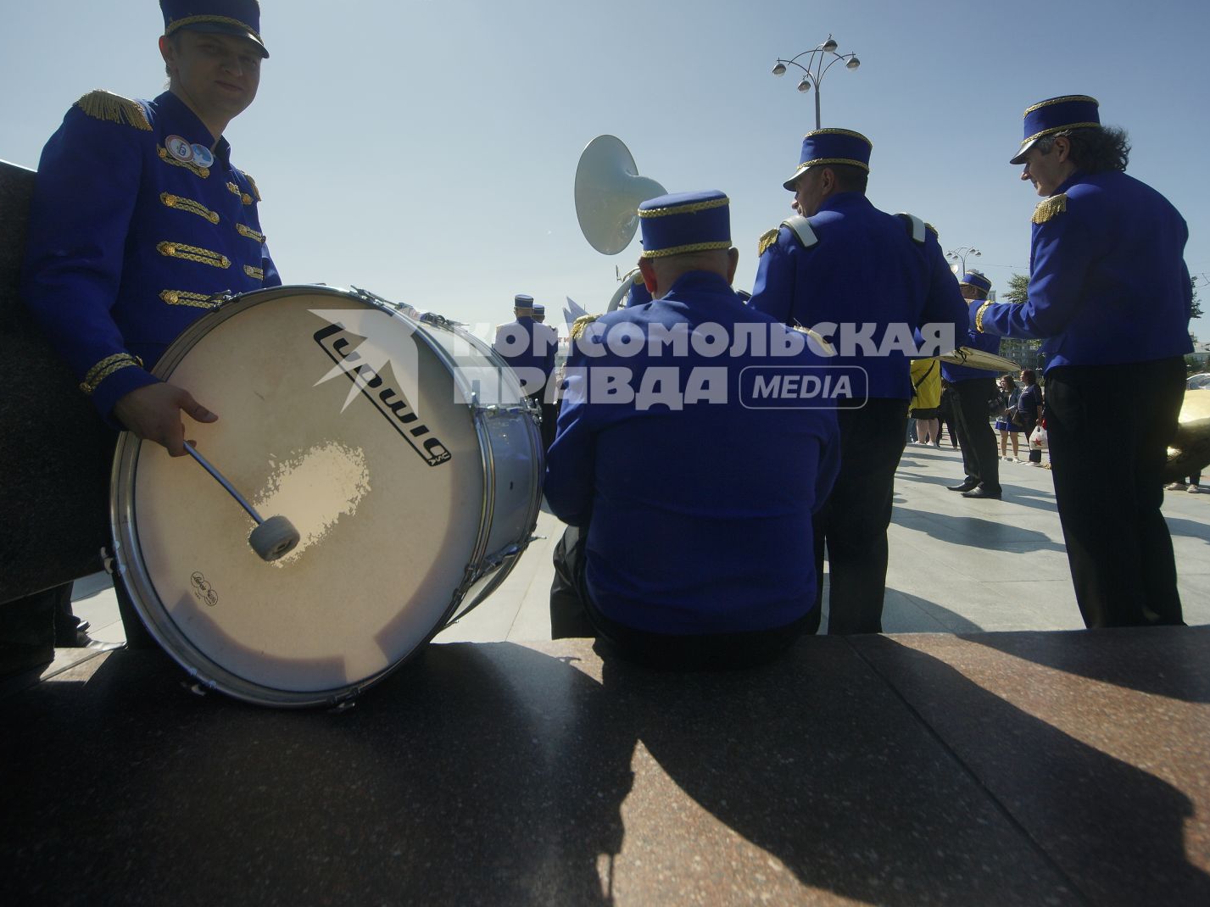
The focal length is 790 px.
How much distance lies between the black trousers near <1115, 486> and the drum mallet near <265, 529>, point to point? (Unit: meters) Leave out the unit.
1.80
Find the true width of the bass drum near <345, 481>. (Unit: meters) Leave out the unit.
0.64
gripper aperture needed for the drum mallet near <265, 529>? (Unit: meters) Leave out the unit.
0.06
